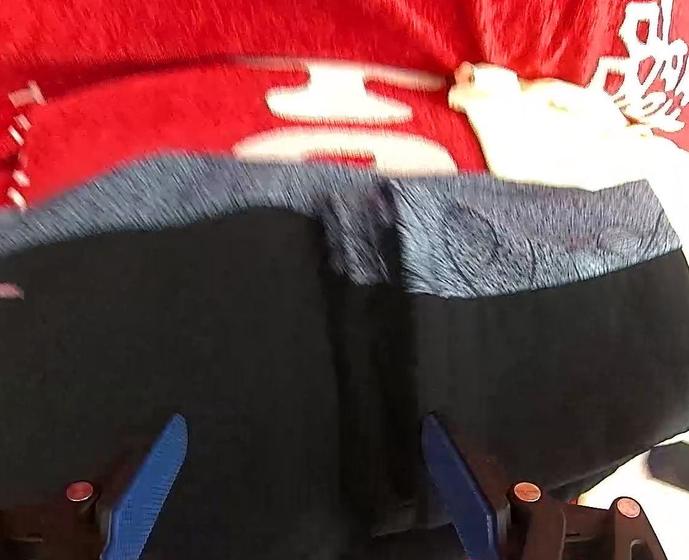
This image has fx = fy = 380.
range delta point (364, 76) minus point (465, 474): 178 millimetres
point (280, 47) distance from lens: 235 millimetres
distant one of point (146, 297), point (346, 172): point (346, 172)
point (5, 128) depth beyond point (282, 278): 54 millimetres
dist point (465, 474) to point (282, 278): 107 millimetres
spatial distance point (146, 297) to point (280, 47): 199 millimetres
